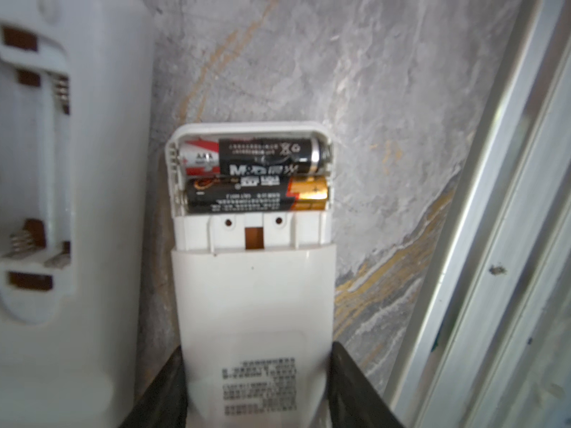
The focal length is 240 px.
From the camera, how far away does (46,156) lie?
2.41 inches

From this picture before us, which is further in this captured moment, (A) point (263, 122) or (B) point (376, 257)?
(B) point (376, 257)

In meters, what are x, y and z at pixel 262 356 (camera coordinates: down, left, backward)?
(0.042, 0.008, -0.074)

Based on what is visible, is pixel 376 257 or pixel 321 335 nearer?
pixel 321 335

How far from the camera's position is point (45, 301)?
0.194 ft

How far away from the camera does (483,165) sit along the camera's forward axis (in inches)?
4.13

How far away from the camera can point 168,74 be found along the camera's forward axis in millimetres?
73

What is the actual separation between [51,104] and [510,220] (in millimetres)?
170

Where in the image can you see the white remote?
(252, 289)

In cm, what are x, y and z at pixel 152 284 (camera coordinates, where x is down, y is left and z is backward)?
(2.5, 5.0, -8.4)

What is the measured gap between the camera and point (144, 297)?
0.085 meters

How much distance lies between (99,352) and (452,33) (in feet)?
0.493

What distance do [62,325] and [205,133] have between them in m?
0.066

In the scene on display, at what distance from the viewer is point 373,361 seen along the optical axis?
114 millimetres

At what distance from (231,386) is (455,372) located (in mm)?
115

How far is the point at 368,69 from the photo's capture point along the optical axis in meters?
0.086

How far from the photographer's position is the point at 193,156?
0.067 m

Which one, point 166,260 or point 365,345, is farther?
point 365,345
